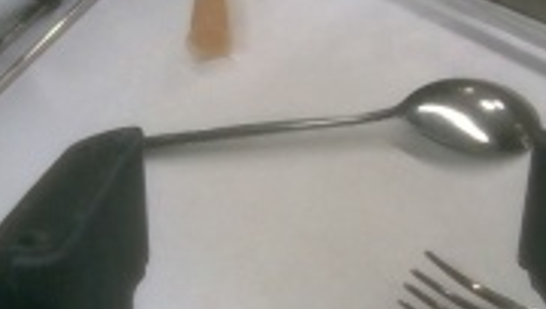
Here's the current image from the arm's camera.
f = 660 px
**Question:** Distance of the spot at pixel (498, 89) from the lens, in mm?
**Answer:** 253 millimetres from the camera.

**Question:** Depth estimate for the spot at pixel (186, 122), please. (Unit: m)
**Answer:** Maybe 0.288 metres.

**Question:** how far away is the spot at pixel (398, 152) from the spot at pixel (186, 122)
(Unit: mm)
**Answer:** About 94 millimetres, straight-line.

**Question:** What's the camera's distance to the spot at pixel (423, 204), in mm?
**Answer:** 233 millimetres from the camera.

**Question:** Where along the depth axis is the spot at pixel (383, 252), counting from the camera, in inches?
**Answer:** Depth: 8.8 inches.

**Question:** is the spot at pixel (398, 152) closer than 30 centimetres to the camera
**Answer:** Yes.

